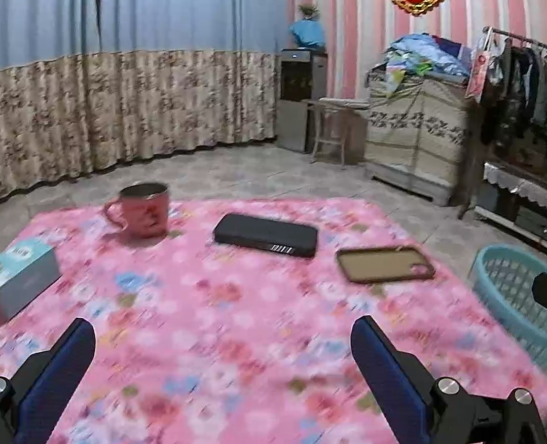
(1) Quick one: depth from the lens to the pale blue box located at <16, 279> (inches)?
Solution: 10.4
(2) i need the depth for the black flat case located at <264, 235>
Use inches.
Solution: 18.2
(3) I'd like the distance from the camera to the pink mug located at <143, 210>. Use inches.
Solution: 16.8
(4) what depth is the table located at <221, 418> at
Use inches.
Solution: 8.3
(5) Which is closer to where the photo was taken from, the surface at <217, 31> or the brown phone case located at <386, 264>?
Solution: brown phone case located at <386, 264>
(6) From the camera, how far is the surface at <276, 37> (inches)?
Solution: 112.9
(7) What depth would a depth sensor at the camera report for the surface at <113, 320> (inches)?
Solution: 11.5
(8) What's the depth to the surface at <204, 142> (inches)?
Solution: 111.0
